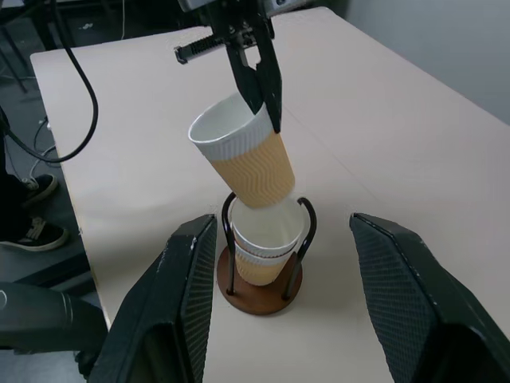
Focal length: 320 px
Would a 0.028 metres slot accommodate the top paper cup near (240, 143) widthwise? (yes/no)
no
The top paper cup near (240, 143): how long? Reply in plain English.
A ruler laid along the top paper cup near (240, 143) would read about 0.10 metres.
